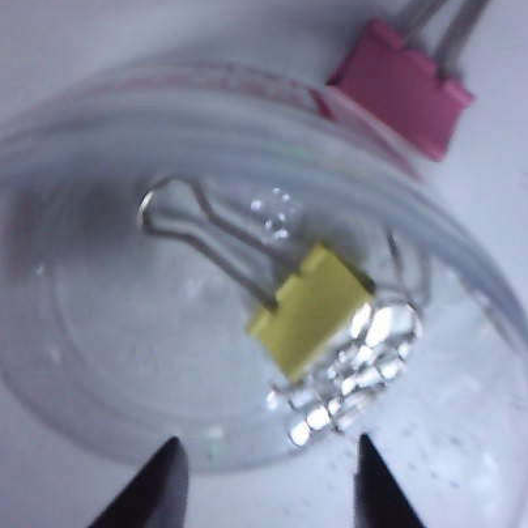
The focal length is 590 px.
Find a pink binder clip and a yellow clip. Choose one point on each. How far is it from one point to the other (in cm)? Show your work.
Pink binder clip: at (412, 90), depth ≈ 11.5 cm
Yellow clip: at (319, 298), depth ≈ 12.6 cm
Gap across the image ≈ 4.6 cm
Depth gap = 12.6 - 11.5 = 1.1 cm
Straight-line distance = sqrt(gap across the image^2 + depth gap^2) = sqrt(4.6^2 + 1.1^2) = 4.7 cm
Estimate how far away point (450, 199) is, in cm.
13.3
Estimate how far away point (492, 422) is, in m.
0.157
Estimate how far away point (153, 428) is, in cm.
14.2
